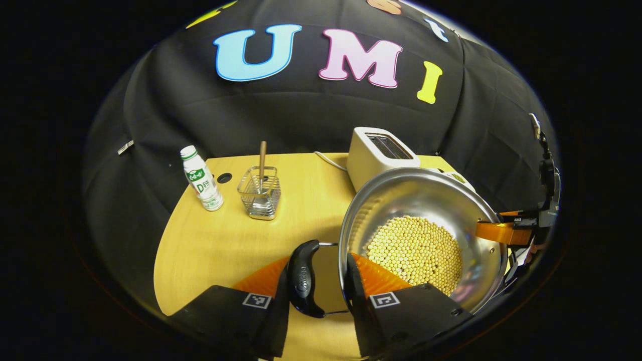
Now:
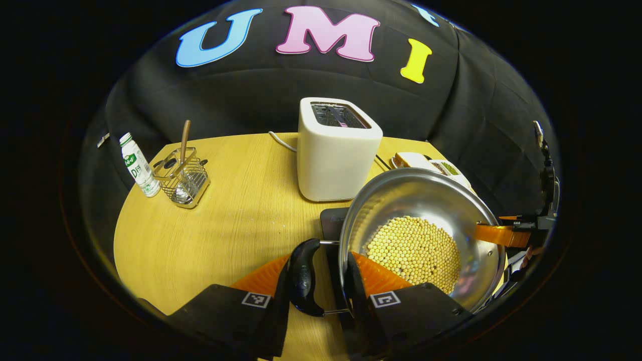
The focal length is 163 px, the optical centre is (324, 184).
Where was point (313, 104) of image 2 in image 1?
[366, 134]
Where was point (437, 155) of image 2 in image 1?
[447, 168]
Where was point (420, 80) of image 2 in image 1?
[432, 101]
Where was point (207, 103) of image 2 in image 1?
[251, 120]
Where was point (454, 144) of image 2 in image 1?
[461, 156]
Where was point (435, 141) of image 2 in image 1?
[444, 154]
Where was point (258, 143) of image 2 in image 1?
[309, 162]
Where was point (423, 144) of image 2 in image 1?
[435, 158]
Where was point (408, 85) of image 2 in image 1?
[422, 106]
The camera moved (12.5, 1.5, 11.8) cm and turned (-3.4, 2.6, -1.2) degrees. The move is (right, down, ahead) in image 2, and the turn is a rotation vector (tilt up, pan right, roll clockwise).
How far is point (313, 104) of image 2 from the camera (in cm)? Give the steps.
Match in image 1: (366, 134)
Lens distortion: too large to triangulate
Depth by eye ~ 29.9 cm
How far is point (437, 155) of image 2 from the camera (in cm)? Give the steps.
Match in image 1: (447, 168)
Lens distortion: too large to triangulate
Depth by eye ~ 49.7 cm
